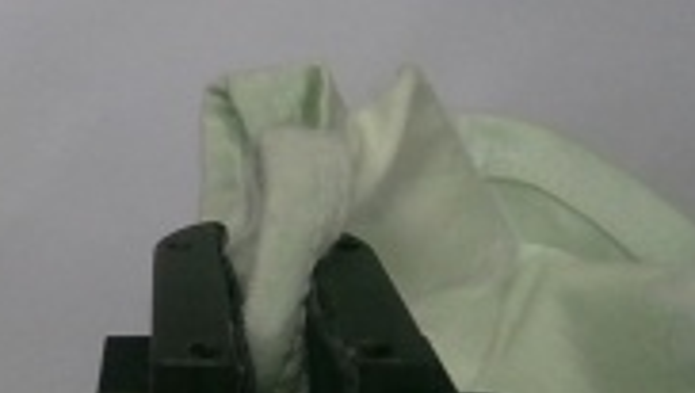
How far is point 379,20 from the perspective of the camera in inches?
11.39

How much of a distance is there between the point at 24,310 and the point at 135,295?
32mm

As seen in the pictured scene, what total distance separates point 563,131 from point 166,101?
0.403 feet

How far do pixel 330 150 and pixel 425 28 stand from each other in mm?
193

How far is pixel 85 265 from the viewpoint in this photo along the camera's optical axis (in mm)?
230

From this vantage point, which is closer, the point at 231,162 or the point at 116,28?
the point at 231,162

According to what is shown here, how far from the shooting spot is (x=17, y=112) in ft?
0.833

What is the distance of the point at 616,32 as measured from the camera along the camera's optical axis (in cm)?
29.7

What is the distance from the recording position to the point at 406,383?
75 mm

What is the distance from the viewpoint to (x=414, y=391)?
75mm

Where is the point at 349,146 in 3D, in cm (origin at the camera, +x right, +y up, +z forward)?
(0.0, 0.6, 10.9)

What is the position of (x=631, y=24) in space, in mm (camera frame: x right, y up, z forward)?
(90, 56, 299)

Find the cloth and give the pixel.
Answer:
(586,322)

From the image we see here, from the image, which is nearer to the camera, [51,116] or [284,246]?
[284,246]

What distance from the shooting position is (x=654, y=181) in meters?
0.267

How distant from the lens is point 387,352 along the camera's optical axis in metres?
0.078
